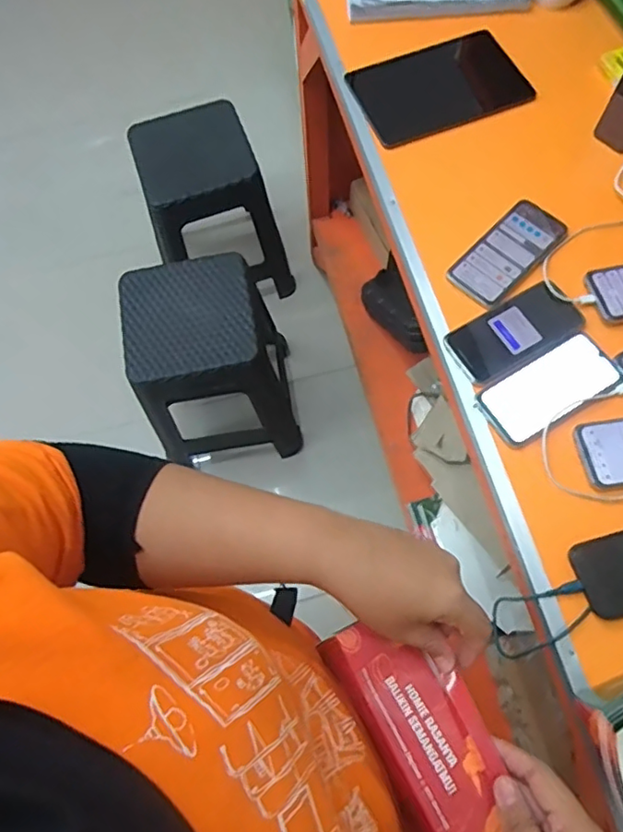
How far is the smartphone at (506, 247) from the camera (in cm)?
75.9
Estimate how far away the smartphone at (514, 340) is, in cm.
71.2
